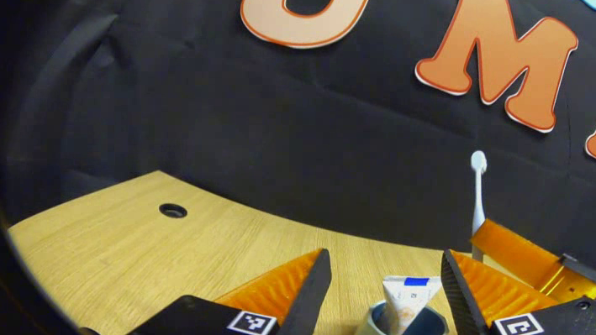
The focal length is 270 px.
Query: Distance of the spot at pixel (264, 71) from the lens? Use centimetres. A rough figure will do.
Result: 51 cm.
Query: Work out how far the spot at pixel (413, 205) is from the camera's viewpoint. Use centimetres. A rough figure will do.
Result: Its depth is about 54 cm.
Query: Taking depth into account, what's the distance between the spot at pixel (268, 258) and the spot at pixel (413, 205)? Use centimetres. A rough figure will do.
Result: I get 33 cm.
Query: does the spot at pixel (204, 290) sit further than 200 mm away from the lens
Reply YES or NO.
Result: YES
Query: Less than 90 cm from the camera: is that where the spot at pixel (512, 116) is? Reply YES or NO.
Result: YES
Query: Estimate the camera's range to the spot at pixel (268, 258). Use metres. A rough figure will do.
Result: About 0.44 m from the camera.
